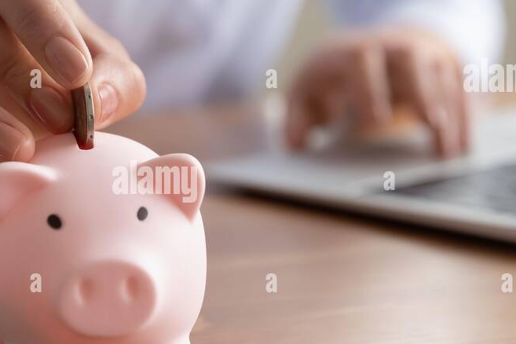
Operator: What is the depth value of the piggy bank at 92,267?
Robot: 47.2 centimeters
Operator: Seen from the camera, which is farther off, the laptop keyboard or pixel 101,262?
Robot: the laptop keyboard
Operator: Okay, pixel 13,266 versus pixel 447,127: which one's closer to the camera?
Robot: pixel 13,266
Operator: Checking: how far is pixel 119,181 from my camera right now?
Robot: 48.3 centimeters
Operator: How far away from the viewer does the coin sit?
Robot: 49.5 centimeters
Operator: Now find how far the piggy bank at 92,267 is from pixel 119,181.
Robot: 3.1 centimeters
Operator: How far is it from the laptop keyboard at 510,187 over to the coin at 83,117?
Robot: 31.5 centimeters
